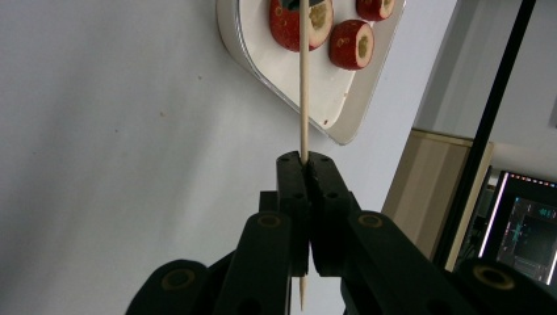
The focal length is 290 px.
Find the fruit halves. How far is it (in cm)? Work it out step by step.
Pixel: (351, 42)
Opposite edges: (351, 20), (351, 70)
Span in pixels = 70 - 20 = 50 px
True span ~ 2.9 cm
Distance = focal length * true span / span in pixels = 290 * 2.9 / 50 = 16.8 cm
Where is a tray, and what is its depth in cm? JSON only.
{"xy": [342, 125], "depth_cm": 21.5}
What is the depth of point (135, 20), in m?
0.09
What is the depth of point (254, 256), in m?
0.06
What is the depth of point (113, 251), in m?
0.11
